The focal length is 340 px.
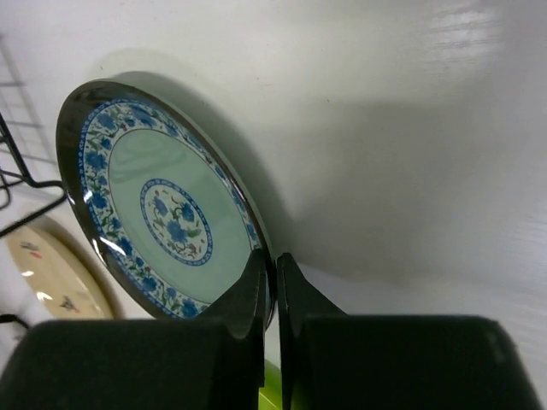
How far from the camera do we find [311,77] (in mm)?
110

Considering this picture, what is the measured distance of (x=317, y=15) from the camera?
10.0 centimetres

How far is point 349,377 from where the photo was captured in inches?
1.20

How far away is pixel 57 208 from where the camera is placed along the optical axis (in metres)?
0.26

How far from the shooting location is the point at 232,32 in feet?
0.38

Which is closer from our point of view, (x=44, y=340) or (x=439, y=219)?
(x=44, y=340)

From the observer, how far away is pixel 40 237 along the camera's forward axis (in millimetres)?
287

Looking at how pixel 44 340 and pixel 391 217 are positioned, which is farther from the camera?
pixel 391 217

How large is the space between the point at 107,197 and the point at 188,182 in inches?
2.80

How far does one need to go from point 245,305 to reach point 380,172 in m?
0.06

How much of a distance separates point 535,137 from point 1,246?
20.13 inches

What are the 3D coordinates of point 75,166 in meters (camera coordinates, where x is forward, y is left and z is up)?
(0.186, 0.114, 0.024)

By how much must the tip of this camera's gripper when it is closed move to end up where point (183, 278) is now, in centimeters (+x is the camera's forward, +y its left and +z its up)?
(4.3, 5.2, -1.8)

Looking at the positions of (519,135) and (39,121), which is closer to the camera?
(519,135)

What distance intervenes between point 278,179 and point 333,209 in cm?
2.5

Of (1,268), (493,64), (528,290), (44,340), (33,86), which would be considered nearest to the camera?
(44,340)

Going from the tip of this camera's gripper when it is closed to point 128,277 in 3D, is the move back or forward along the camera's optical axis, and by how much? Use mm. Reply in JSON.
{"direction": "forward", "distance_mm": 61}

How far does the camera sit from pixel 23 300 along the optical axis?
1.530 ft

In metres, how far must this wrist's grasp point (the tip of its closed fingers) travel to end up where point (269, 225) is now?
0.01

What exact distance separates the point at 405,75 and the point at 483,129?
26 mm

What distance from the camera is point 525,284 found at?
0.10 metres

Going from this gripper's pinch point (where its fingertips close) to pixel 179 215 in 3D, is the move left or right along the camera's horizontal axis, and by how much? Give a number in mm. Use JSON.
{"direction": "left", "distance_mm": 48}

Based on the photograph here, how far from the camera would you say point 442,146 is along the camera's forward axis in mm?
99

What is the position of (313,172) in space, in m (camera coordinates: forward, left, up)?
(0.126, -0.013, 0.014)

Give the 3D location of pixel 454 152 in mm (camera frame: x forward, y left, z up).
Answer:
(98, -51, 17)

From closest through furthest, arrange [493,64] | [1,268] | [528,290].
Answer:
[493,64], [528,290], [1,268]

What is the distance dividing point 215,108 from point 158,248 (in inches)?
3.80
